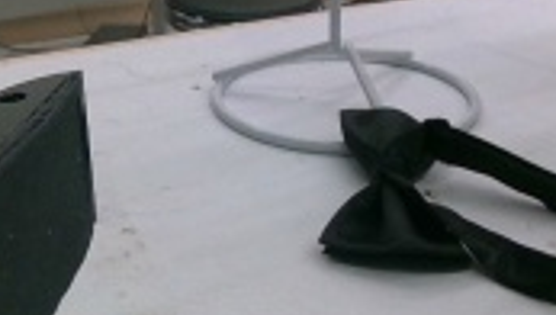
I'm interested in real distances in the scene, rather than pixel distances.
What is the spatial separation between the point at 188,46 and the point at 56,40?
226.6 cm

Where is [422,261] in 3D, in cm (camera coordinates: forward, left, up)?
(22.7, -4.6, -3.3)

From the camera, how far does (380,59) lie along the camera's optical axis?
16.20 inches

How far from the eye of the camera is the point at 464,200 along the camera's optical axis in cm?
27.1

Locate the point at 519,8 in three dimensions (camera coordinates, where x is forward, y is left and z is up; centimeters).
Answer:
(53.9, -19.1, 11.8)

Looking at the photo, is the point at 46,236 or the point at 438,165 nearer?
the point at 46,236

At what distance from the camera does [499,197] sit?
0.273 m

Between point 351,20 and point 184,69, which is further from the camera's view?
point 351,20

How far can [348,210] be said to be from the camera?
0.245 m

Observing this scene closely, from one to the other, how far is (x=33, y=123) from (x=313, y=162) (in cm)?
22.3

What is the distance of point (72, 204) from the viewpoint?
0.303 feet

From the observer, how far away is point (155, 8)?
2.032m

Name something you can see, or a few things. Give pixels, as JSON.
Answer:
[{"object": "black bow tie", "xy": [409, 210]}]

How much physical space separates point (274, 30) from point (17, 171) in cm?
41.6

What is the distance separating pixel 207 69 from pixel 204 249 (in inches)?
7.22

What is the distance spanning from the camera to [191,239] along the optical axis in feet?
0.809

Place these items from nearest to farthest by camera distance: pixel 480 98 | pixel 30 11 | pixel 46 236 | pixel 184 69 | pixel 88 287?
pixel 46 236
pixel 88 287
pixel 480 98
pixel 184 69
pixel 30 11

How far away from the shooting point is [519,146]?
0.314 metres
